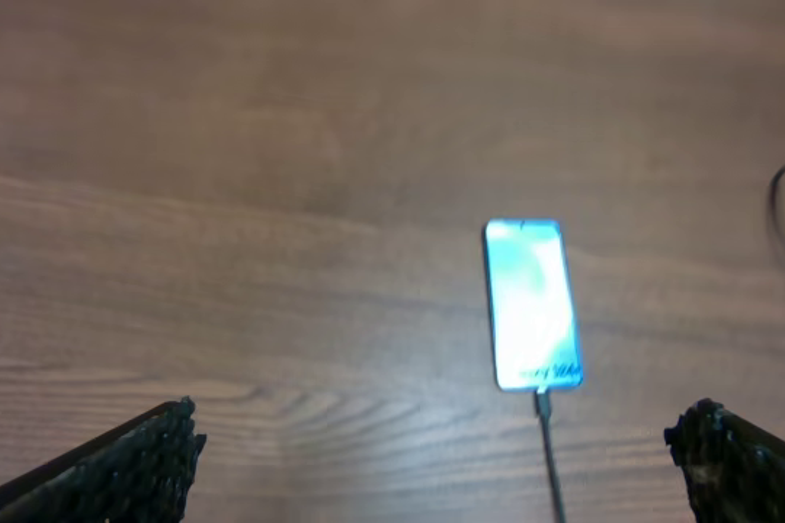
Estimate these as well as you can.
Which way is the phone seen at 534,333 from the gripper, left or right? Right
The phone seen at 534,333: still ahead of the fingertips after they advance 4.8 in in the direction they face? Yes
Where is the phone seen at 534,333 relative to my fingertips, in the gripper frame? Right by 3.9 in; down by 6.6 in; forward by 11.0 in
